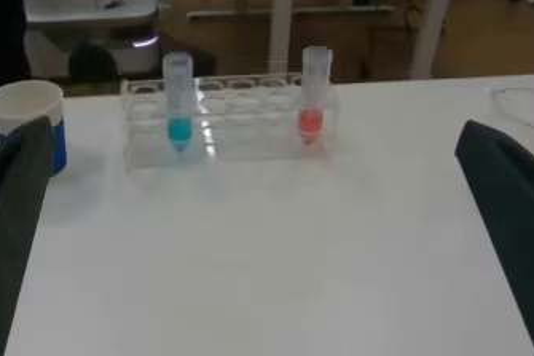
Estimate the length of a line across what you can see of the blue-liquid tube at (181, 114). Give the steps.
Real size: about 11.2 cm
Endpoints: (176, 52), (184, 151)
Size in the image = sqrt((184 - 176)^2 + (151 - 52)^2) = 99 px
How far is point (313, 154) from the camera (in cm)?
60.0
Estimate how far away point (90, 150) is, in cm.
59.8
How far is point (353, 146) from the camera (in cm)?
61.3
